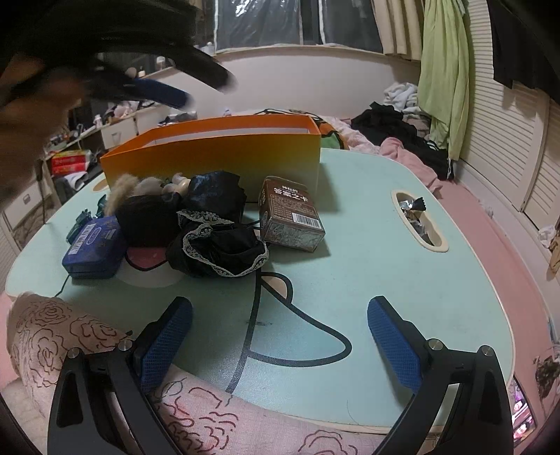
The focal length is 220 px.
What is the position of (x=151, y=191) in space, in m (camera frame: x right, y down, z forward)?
(-0.113, -0.041, 0.162)

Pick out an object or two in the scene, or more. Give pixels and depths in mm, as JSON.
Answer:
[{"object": "box", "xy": [216, 158], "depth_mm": 175}, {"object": "black cloth", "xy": [216, 242], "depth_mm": 123}, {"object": "table", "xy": [402, 280], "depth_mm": 130}, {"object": "dark blue tin", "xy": [94, 249], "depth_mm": 125}, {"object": "brown carton", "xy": [291, 217], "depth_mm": 143}, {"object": "desk", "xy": [368, 280], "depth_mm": 133}]

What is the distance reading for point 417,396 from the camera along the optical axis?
4.1cm

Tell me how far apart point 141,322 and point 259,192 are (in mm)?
147

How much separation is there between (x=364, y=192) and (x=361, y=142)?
19.92 inches

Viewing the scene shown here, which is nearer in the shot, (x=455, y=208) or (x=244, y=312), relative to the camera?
(x=244, y=312)

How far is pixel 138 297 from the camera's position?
0.395ft

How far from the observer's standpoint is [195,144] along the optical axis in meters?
0.17

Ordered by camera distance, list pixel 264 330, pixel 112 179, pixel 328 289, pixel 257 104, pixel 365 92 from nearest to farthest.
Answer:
pixel 264 330 < pixel 328 289 < pixel 112 179 < pixel 365 92 < pixel 257 104

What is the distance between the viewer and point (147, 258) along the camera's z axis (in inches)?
5.87

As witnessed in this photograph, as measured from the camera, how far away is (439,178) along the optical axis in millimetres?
754

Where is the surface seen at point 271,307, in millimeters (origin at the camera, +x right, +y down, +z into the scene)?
(-4, 40, 120)

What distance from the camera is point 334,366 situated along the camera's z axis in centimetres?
9.1

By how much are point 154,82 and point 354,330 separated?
238 millimetres

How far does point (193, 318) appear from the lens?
0.370ft

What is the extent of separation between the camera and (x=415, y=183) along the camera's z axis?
0.827ft

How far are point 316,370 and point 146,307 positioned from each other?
10.9cm

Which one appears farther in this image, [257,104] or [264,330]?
[257,104]
